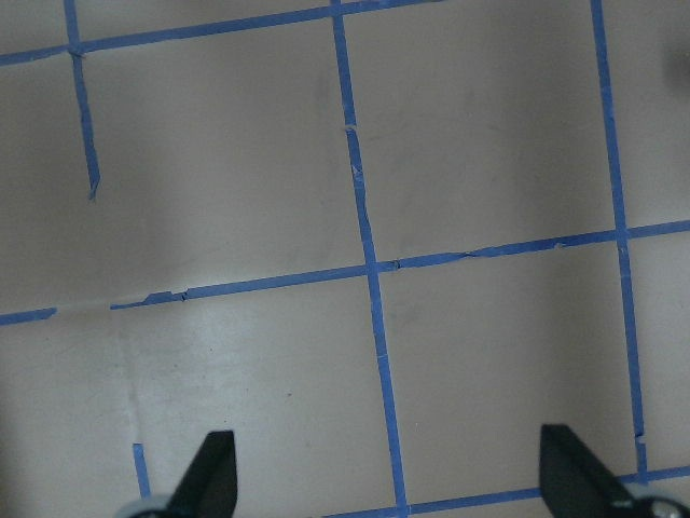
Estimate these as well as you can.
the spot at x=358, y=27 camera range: 18.1 inches.
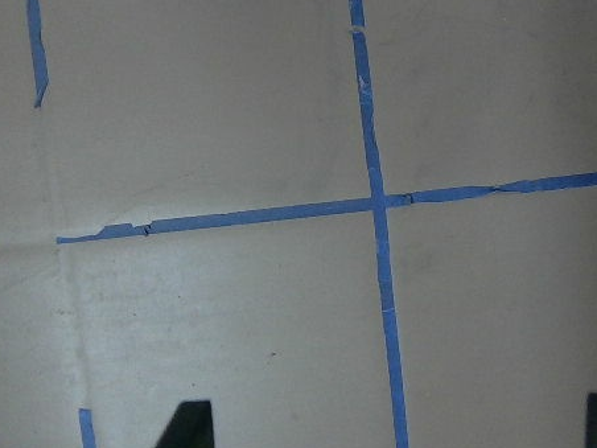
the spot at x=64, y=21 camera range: 18.6 inches.
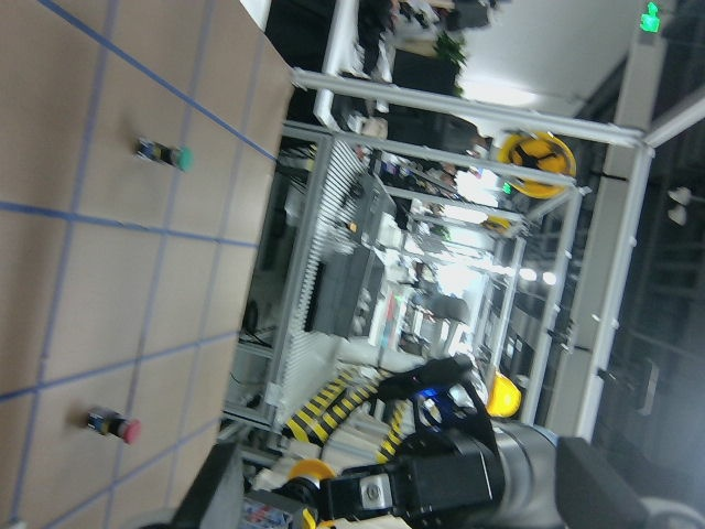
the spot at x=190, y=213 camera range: 29.1 inches.
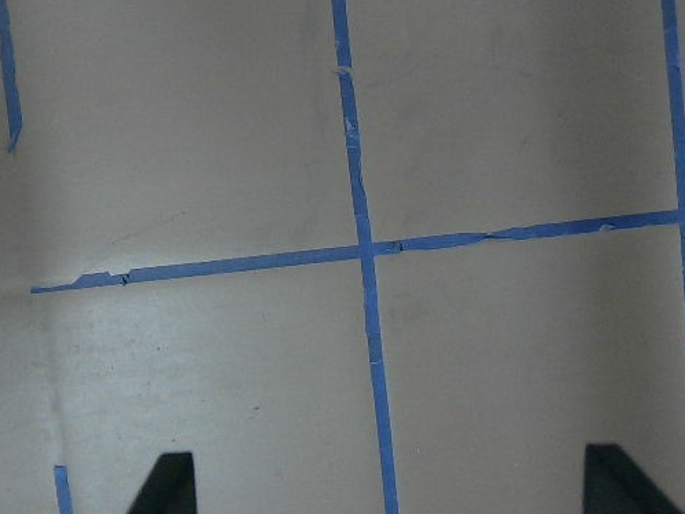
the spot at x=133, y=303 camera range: 18.8 inches.
